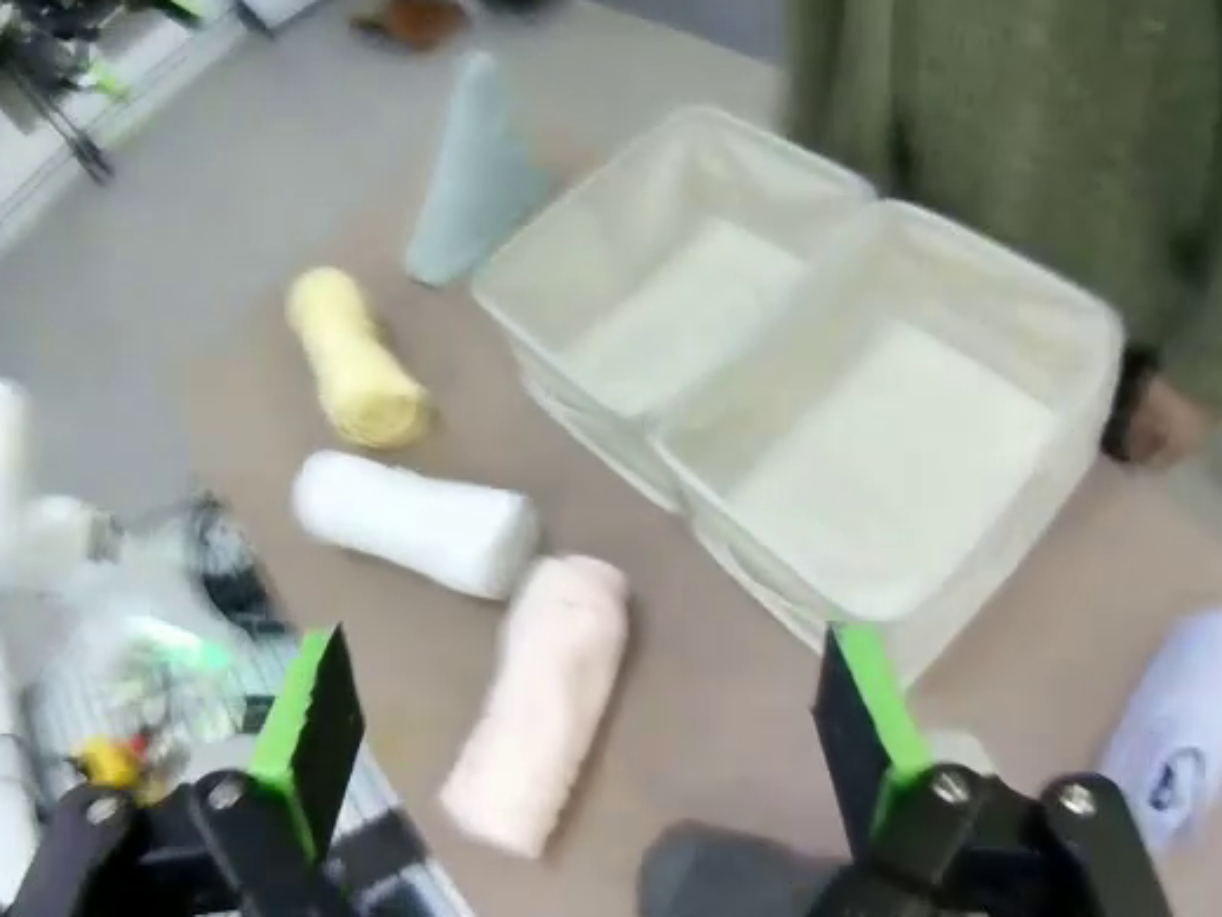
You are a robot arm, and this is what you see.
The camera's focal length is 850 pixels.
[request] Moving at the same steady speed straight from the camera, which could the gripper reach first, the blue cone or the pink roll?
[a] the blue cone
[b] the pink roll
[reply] [b] the pink roll
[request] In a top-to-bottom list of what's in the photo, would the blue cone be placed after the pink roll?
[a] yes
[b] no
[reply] [b] no
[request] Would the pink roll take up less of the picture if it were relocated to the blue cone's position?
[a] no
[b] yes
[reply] [b] yes
